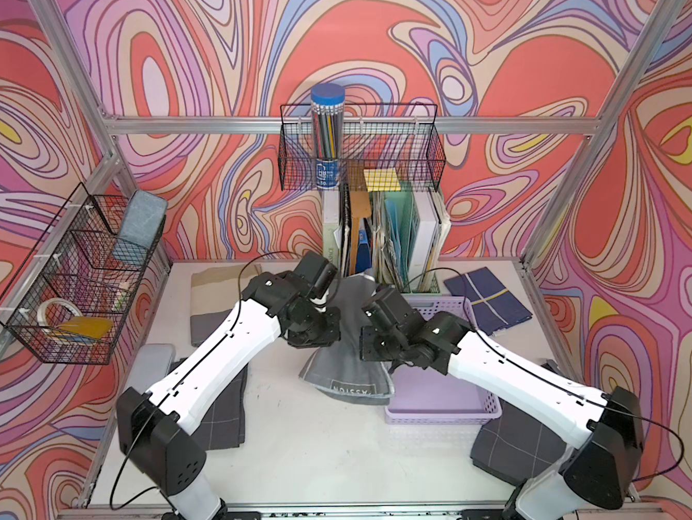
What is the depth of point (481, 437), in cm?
86.4
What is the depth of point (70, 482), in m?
0.810
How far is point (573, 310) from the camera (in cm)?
104.6
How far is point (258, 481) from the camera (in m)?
0.829
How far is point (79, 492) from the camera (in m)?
0.841
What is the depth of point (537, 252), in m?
1.220
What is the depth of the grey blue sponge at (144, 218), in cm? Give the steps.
Edges: (135, 243), (152, 193)
Physical size ~ 11.5 cm
Apparent size = sqrt((152 - 135)**2 + (243 - 193)**2) = 53 px
Focal length ~ 380 px
Depth = focal length * physical size / apparent size = 380 * 11.5 / 53 = 82.5 cm
